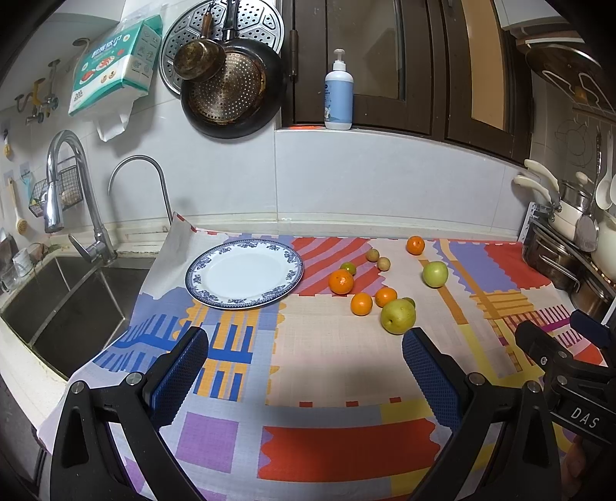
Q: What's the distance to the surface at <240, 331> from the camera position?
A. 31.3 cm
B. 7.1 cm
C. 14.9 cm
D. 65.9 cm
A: A. 31.3 cm
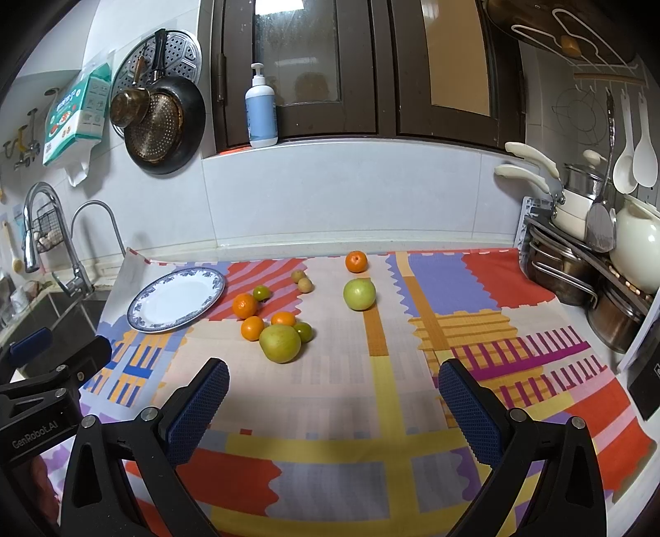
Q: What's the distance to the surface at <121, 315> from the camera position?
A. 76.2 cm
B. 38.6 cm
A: B. 38.6 cm
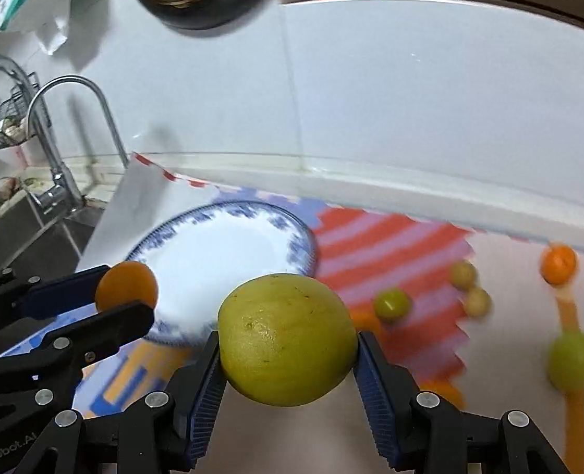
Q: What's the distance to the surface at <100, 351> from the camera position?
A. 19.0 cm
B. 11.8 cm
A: B. 11.8 cm
